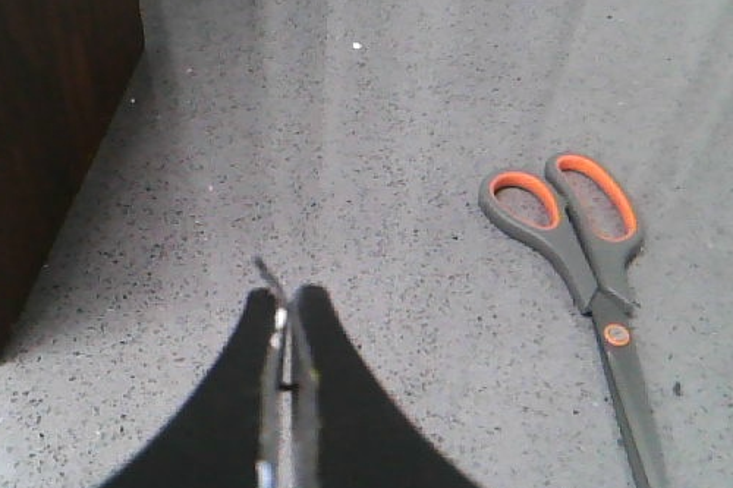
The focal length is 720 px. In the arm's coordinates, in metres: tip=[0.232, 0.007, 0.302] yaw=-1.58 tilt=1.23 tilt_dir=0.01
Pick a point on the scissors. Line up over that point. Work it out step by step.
Scissors: at (591, 260)
Where the gripper would land: below the picture
Error right in the picture ≈ 0.138 m
Error up in the picture ≈ 0.161 m
Picture right, in the arm's axes = (cos(yaw), sin(yaw)) = (cos(-1.58), sin(-1.58)) = (-0.009, -1.000)
Picture up, in the arm's axes = (-sin(yaw), cos(yaw)) = (1.000, -0.009)
Move = error right × picture right + error up × picture up = 0.138 × (-0.009, -1.000) + 0.161 × (1.000, -0.009) = (0.160, -0.139) m
New position = tip + move = (0.232, 0.007) + (0.160, -0.139) = (0.392, -0.132) m
Distance to move = √(0.160² + (-0.139)²) = 0.212 m
Already lined up (within 0.02 m)? 0.212 ≥ 0.02, so no
